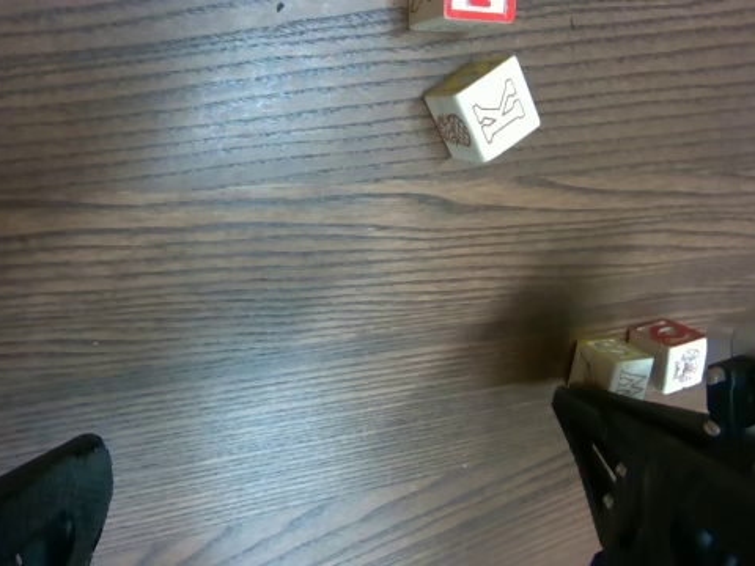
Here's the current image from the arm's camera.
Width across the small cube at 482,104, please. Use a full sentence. To fit around the small cube at 482,104, the fingers should spread 3.9 centimetres.
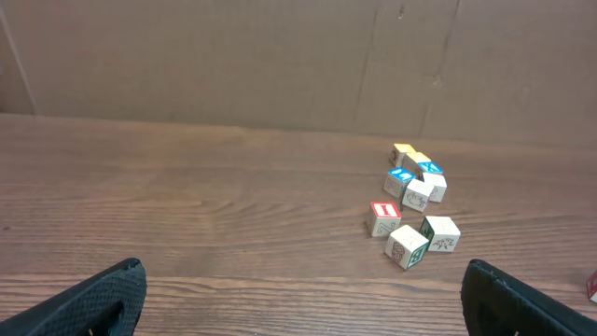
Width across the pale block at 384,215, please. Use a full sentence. To fit around the pale block at 384,215, the fingers should spread 3.8 centimetres.
